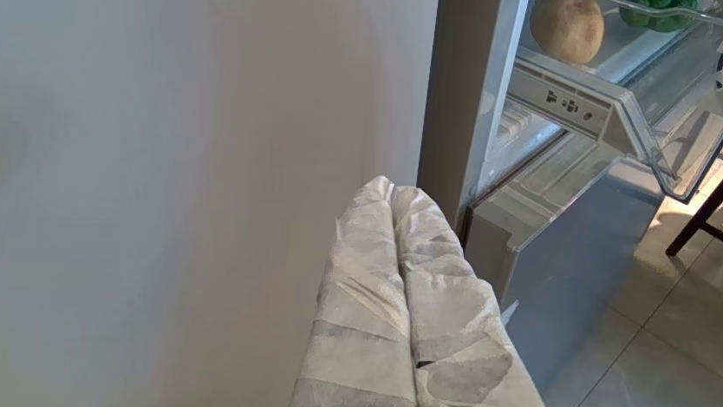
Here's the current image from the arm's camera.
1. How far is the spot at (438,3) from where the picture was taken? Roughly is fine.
About 17 inches
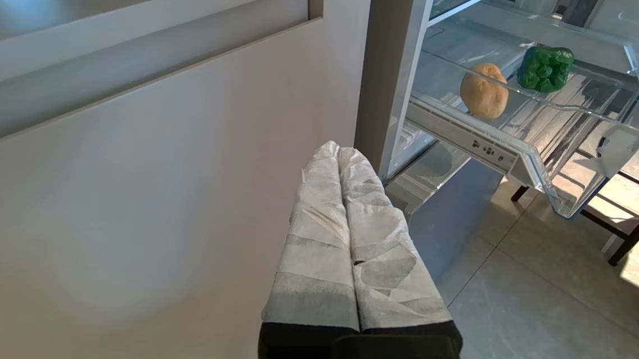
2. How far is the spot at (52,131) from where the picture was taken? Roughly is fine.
About 8 inches
